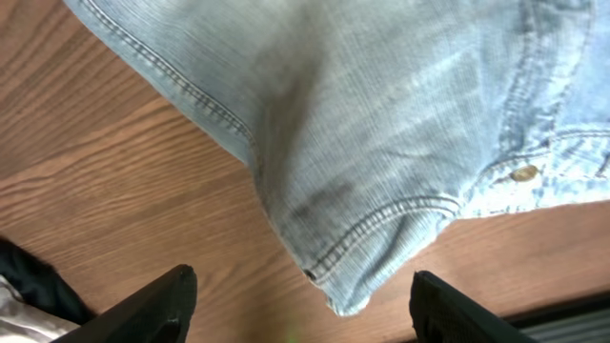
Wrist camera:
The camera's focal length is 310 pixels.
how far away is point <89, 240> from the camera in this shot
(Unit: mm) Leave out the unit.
281
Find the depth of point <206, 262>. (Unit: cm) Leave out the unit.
29.9
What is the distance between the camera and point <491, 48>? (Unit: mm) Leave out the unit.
190
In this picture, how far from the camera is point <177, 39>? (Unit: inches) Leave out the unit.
7.6
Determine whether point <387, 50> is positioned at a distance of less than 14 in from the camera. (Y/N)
Y
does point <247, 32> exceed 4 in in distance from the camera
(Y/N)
Y
